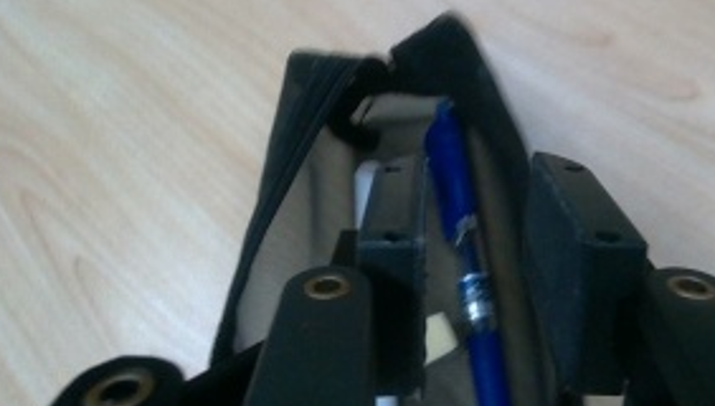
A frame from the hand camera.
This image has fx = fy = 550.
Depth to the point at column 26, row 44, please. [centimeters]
about 31.1 centimeters
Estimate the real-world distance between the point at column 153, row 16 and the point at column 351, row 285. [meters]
about 0.267 meters
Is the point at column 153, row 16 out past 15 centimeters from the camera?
yes
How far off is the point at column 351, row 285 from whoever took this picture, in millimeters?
about 74 millimeters
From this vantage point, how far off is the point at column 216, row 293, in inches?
about 9.2 inches
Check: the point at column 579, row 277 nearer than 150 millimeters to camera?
yes
